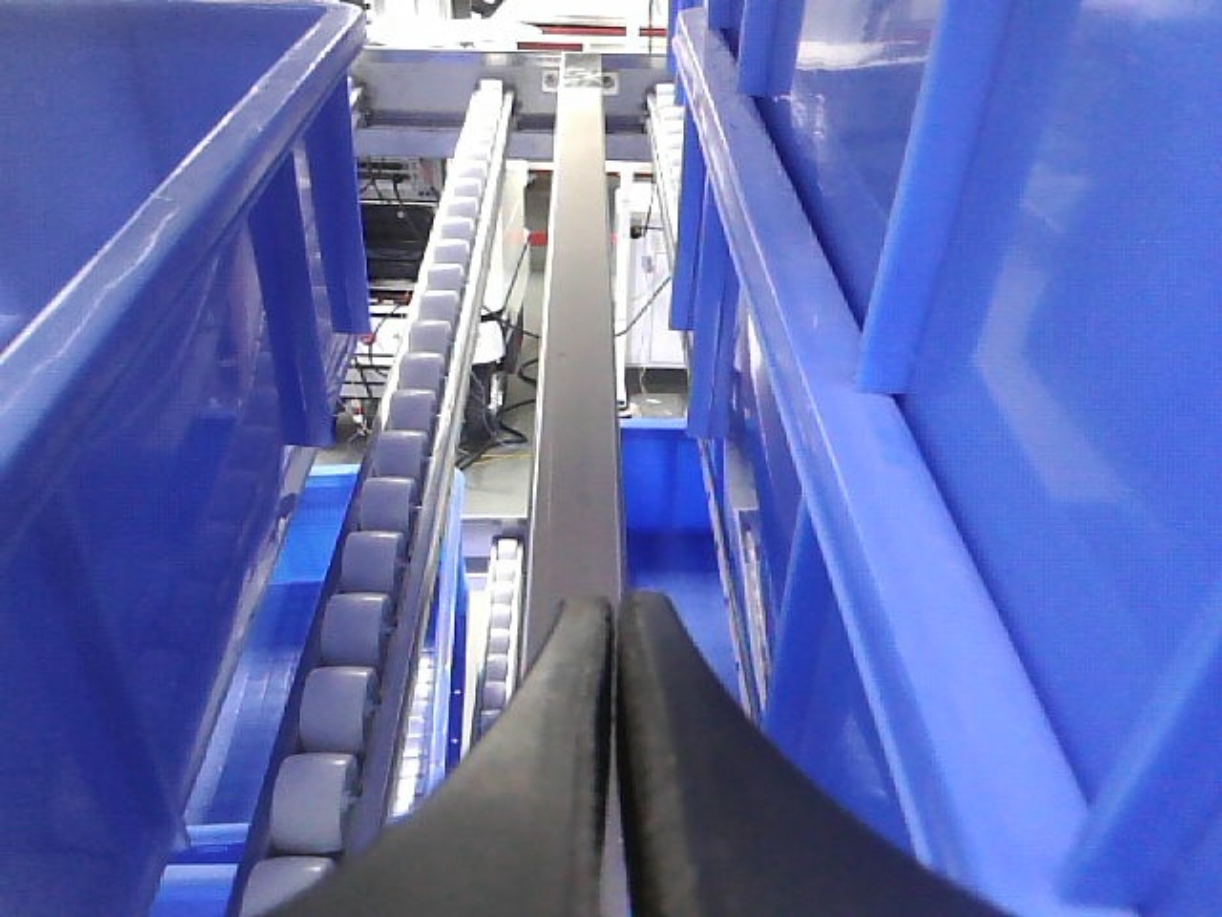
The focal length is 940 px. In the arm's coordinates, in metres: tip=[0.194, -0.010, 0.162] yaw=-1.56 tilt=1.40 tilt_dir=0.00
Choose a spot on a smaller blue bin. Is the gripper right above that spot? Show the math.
Smaller blue bin: pixel (184, 300)
Going straight down, the gripper lands at: (610, 662)
Gap right in the picture: about -0.107 m
Gap up in the picture: about 0.140 m
Picture right, in the arm's axes = (cos(yaw), sin(yaw)) = (cos(-1.56), sin(-1.56)) = (0.011, -1.000)
Picture up, in the arm's axes = (-sin(yaw), cos(yaw)) = (1.000, 0.011)
Move = gap right * picture right + gap up * picture up = -0.107 * (0.011, -1.000) + 0.140 * (1.000, 0.011) = (0.139, 0.109) m
Goal = tip + move = (0.194, -0.010) + (0.139, 0.109) = (0.333, 0.099) m
Distance to move = sqrt(0.139^2 + 0.109^2) = 0.177 m
Lined up (within 0.02 m)? 0.177 >= 0.02, so no
